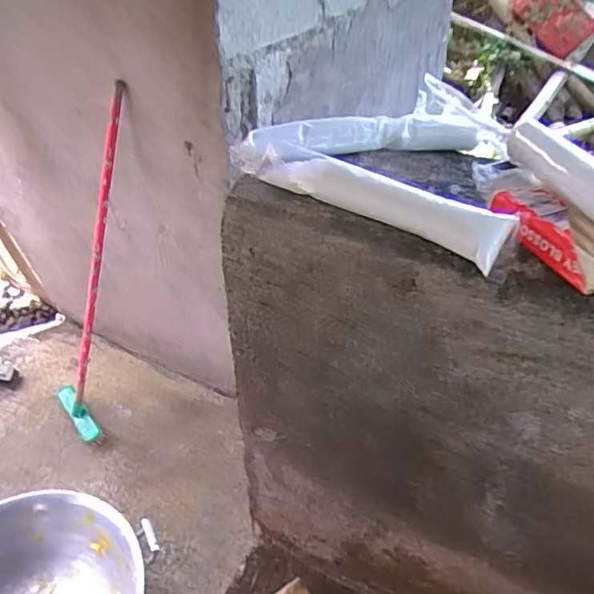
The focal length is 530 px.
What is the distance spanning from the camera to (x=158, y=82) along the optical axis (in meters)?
1.060

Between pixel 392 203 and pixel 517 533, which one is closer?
pixel 392 203

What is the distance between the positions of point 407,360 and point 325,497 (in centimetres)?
20.2

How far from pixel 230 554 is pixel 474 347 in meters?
1.156

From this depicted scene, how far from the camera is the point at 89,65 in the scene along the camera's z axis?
111.8 centimetres

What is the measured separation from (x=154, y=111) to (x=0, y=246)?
96.8 cm

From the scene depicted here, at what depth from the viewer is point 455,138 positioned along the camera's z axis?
0.354 metres

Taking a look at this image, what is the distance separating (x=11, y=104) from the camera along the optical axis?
1309 mm

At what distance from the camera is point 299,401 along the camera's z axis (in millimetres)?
391

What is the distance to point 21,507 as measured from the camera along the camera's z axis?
1.198m

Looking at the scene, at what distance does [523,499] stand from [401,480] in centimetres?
8.6

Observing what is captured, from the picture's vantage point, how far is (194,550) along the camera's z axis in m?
1.264

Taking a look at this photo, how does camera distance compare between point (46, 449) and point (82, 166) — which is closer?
point (82, 166)

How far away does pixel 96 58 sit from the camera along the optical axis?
1095mm

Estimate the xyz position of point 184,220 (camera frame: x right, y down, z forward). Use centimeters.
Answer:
(-27.2, -18.5, 128.1)

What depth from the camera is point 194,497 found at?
137.0 centimetres

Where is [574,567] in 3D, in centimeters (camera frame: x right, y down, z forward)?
(19.1, 18.7, 36.5)

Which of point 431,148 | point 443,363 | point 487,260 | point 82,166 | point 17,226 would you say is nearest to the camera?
point 487,260

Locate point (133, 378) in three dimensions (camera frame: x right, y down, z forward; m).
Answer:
(-0.516, 0.256, 1.670)

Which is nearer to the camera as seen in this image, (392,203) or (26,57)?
(392,203)

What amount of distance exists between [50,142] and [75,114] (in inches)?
6.16

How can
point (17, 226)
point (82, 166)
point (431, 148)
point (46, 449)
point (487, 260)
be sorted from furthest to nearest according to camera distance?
point (17, 226) > point (46, 449) > point (82, 166) > point (431, 148) > point (487, 260)

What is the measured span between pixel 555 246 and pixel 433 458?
17.7 centimetres
